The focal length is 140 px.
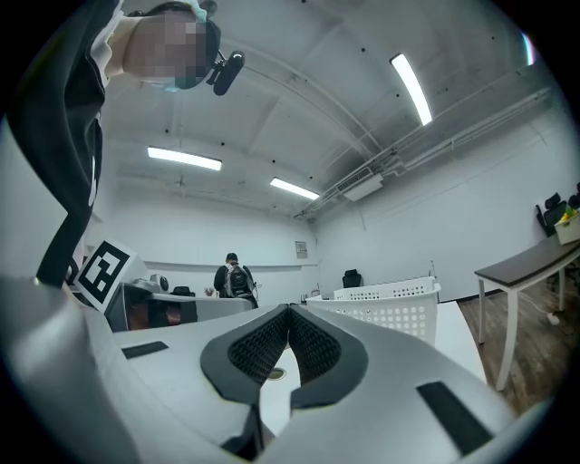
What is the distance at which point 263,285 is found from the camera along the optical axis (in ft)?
11.00

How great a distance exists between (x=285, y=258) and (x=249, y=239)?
3.890 ft

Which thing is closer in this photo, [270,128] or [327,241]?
[270,128]

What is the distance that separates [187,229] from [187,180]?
45.02 inches

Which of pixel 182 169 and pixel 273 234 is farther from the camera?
pixel 273 234

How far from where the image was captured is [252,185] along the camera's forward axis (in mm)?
3258

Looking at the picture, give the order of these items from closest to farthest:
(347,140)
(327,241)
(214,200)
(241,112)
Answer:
1. (241,112)
2. (347,140)
3. (214,200)
4. (327,241)

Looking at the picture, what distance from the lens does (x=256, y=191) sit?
3474 mm

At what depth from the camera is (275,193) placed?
144.36 inches

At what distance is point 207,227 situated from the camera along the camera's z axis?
2.95 m

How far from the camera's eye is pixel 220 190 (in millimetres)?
3191

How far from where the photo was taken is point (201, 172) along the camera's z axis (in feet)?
8.38

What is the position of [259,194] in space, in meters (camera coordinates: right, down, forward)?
(-0.862, -1.103, 3.590)

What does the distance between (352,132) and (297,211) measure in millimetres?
2704

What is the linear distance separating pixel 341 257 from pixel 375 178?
2.40 metres

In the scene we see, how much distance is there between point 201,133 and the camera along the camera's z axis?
184.5 cm

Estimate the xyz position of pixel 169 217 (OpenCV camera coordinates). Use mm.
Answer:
(-2737, -381, 2473)

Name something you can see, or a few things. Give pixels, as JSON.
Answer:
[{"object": "person", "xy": [235, 277]}, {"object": "basket", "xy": [389, 306]}]
